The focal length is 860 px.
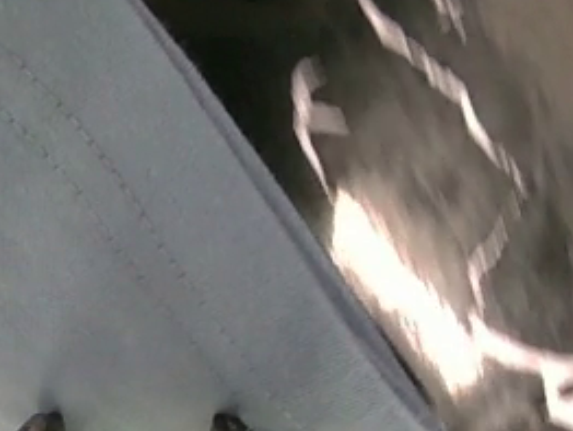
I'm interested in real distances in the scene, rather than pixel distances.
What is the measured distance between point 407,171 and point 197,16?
4.0 cm

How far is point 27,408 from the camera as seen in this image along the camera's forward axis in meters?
0.144

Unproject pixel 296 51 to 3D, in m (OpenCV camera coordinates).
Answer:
(0.001, -0.024, 0.131)

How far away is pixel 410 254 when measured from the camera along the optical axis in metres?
0.142

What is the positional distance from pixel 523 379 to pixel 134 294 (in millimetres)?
67

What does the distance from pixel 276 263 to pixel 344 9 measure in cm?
3.9

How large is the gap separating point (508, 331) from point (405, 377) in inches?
0.71

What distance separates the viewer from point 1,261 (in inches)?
5.32

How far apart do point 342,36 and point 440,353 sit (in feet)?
0.180

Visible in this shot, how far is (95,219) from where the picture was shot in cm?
13.5

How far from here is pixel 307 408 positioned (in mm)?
148

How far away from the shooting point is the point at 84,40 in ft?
0.415

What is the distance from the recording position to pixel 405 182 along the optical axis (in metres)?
0.138

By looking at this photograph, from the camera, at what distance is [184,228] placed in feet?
0.448

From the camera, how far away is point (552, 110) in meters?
0.137

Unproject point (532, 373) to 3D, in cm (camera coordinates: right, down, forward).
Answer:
(4.1, 2.7, 15.0)

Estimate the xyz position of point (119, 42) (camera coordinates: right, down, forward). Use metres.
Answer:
(-0.025, -0.025, 0.127)

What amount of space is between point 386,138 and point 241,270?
0.030 m
